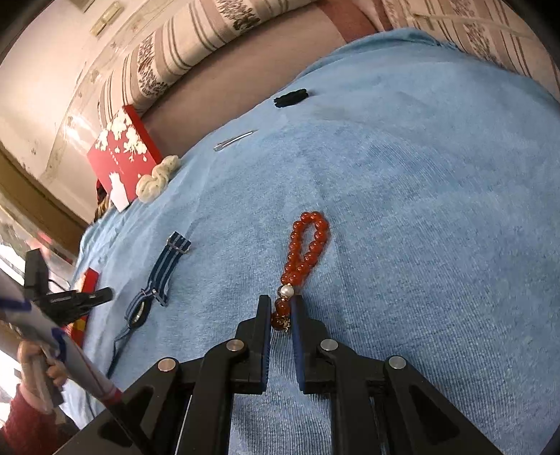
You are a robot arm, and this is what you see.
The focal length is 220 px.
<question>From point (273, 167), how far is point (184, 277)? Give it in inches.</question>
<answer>5.4</answer>
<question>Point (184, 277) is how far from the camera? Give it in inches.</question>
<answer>7.6</answer>
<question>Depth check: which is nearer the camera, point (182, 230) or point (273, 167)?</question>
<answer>point (273, 167)</answer>
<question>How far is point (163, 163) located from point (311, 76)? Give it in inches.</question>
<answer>13.8</answer>
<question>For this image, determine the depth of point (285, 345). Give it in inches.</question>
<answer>4.1</answer>
